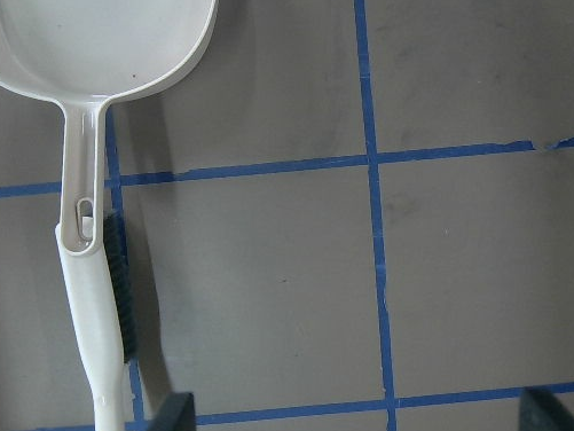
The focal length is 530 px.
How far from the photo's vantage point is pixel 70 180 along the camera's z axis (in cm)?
43.0

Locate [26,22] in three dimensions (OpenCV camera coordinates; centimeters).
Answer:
(-24.0, -17.9, 50.0)

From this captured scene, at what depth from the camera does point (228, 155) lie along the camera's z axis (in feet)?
1.647

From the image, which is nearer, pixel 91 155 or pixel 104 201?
pixel 91 155

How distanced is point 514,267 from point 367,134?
191 mm

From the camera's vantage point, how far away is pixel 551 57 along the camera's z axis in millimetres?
478

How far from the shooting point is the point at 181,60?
0.494m

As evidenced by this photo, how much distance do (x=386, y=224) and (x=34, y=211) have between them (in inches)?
13.13

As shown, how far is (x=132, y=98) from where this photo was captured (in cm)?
46.6

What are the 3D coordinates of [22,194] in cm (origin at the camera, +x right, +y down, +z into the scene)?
(-25.0, -2.0, 51.6)

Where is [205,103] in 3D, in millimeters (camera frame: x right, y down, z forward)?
(-76, -105, 499)

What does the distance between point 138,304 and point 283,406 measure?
0.172 metres

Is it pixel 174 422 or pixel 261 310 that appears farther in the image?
pixel 261 310

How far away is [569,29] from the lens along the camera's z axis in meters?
0.475

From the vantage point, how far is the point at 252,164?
502 millimetres

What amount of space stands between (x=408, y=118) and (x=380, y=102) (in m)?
0.030

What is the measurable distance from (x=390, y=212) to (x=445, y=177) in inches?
2.43

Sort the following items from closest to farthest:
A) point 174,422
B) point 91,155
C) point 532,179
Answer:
point 174,422 → point 91,155 → point 532,179

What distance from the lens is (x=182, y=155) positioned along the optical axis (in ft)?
1.656

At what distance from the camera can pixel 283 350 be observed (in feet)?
1.692

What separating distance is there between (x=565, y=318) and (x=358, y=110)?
0.929 feet

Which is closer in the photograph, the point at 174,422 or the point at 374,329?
the point at 174,422

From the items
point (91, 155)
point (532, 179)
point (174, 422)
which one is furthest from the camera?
point (532, 179)
